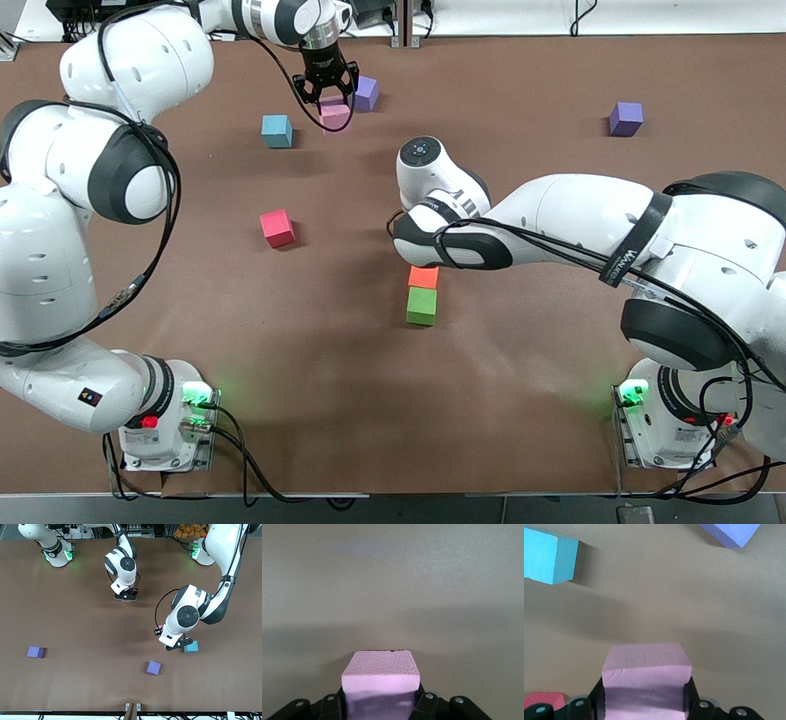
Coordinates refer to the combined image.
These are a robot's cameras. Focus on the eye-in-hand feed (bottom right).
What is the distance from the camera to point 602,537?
0.284 meters

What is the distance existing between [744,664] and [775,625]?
84 millimetres

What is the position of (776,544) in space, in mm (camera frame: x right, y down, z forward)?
(174, -112, 278)

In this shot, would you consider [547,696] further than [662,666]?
Yes

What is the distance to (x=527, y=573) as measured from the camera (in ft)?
0.812

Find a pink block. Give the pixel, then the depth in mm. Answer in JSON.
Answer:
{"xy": [646, 688], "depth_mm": 139}

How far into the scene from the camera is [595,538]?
0.935ft

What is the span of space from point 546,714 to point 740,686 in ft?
1.095

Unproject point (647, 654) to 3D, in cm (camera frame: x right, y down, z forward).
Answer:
(-0.6, 2.5, 16.0)

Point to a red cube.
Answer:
[537, 700]

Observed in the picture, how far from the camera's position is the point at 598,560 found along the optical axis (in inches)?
11.61

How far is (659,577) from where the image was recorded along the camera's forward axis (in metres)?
0.300

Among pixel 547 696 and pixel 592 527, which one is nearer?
pixel 592 527

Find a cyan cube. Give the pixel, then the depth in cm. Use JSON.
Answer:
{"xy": [540, 552], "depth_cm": 23.9}

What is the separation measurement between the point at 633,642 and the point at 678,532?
0.603 feet

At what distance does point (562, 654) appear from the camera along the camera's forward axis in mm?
350

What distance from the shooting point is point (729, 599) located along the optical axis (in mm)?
307

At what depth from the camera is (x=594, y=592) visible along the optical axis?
311mm

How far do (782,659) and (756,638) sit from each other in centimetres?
6.4

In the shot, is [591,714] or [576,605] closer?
[591,714]
